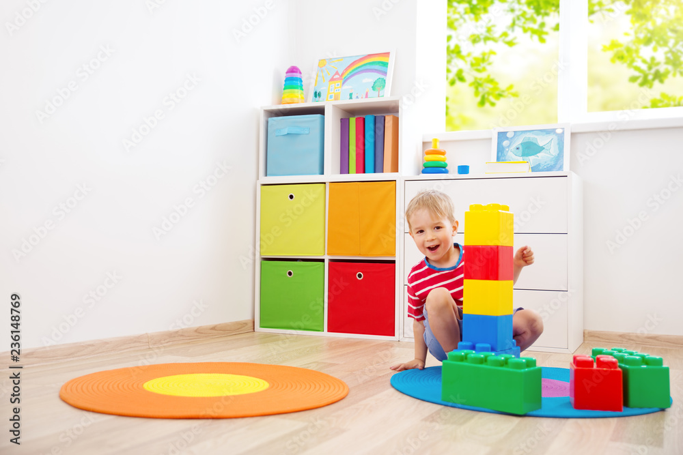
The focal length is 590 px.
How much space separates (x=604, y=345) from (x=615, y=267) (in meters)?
0.34

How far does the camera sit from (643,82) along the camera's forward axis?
9.64ft

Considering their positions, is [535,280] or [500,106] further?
[500,106]

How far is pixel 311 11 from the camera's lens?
3.14 metres

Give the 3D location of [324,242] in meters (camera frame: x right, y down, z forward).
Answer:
(-0.07, 0.07, 2.66)

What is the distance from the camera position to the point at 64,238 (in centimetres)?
188

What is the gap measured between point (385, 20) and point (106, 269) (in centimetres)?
180

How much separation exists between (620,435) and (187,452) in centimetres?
80

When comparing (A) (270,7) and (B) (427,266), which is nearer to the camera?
(B) (427,266)

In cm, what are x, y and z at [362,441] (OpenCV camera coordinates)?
(4, 39, 108)

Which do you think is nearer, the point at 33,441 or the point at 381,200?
the point at 33,441

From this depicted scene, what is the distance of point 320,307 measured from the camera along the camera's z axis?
263 centimetres

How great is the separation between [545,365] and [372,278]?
85 cm

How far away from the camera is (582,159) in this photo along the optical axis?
2.63 m

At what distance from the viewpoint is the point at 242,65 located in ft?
9.03

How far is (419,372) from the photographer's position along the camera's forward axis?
171cm

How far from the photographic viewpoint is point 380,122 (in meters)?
2.68

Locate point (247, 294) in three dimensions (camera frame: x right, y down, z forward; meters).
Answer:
(-0.43, 0.31, 2.74)

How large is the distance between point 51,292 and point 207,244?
76 centimetres

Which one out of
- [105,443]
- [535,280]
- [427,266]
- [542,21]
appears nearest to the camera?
[105,443]

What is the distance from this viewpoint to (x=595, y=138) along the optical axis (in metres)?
2.62

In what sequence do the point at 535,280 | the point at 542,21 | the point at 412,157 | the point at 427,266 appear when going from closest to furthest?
the point at 427,266 < the point at 535,280 < the point at 412,157 < the point at 542,21

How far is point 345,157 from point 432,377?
4.39 feet
